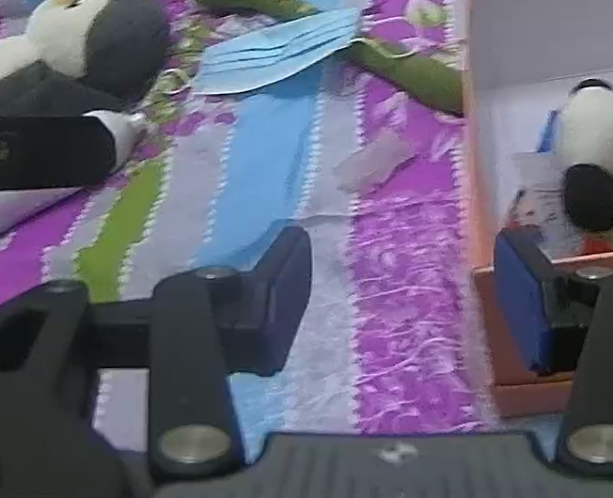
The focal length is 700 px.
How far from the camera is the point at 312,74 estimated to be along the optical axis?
0.64 metres

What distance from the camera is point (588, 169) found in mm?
354

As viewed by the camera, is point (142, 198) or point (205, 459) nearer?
point (205, 459)

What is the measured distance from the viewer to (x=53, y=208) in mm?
624

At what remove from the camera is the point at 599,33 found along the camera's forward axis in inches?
19.92

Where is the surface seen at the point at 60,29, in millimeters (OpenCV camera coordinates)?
(-254, -208, 653)

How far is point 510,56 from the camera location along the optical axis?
0.54m

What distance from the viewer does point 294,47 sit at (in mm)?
637

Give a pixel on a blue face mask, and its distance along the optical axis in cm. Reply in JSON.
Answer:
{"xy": [283, 51], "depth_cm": 64.4}

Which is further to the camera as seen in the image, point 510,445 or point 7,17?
point 7,17

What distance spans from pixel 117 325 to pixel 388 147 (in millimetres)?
463

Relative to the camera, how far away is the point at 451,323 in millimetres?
401

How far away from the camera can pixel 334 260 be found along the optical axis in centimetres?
47.8

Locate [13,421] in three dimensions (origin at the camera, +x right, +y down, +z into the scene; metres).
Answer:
(-0.032, 0.020, 0.070)

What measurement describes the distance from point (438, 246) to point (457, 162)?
9.9 cm

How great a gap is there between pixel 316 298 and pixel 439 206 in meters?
0.11

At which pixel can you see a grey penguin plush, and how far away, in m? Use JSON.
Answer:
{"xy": [81, 55], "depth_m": 0.650}

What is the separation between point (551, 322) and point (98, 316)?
0.07 m

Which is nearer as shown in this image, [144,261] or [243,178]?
[144,261]
